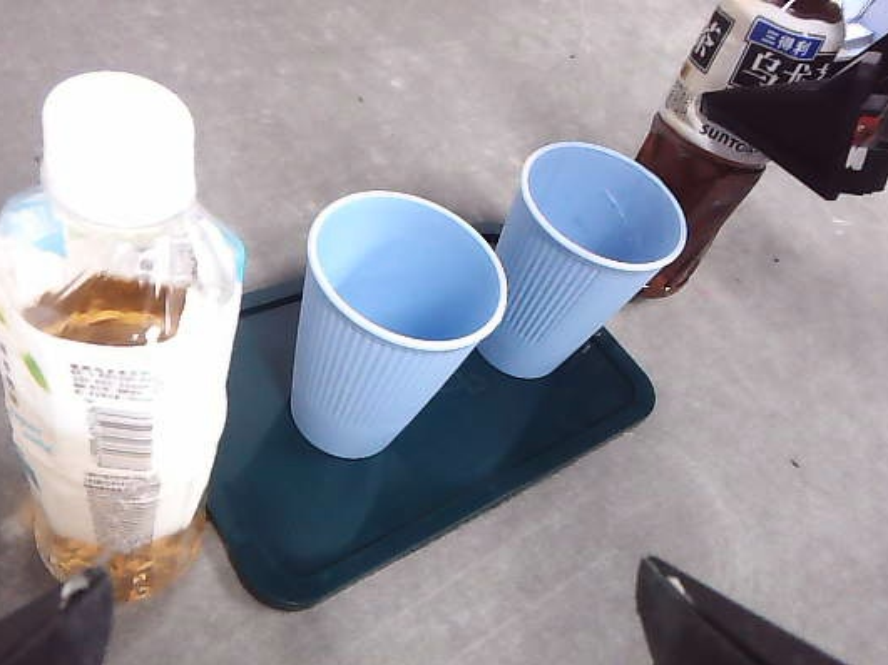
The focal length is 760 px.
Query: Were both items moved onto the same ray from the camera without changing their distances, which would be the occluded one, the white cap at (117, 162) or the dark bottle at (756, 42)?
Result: The dark bottle.
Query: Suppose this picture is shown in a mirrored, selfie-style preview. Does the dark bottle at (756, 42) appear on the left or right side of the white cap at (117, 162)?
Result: Left.
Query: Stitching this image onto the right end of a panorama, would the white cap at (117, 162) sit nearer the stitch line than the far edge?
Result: Yes.
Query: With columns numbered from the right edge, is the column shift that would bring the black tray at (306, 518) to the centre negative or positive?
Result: Negative.
